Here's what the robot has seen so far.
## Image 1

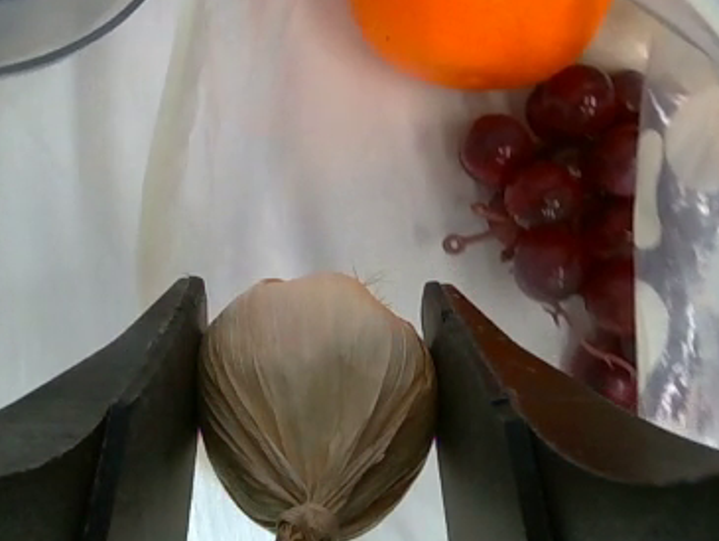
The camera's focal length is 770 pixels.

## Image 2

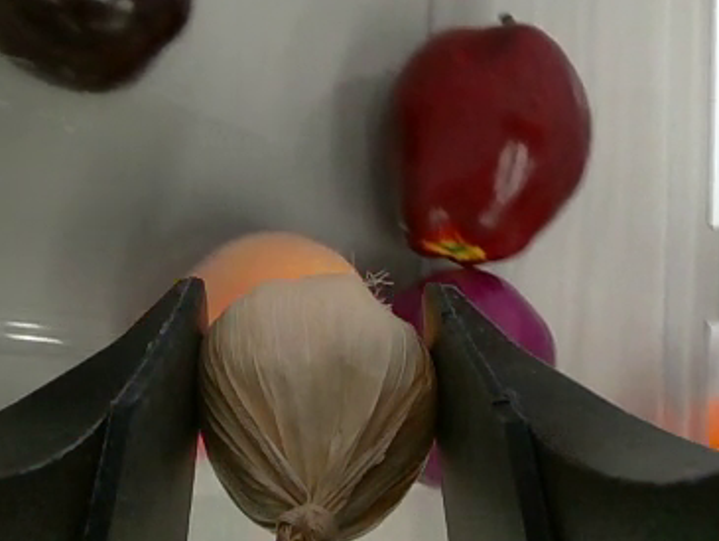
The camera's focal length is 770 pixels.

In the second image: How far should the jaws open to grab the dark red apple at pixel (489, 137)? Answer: ~71 mm
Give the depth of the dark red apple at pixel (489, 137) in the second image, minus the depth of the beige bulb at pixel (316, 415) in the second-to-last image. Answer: 148 mm
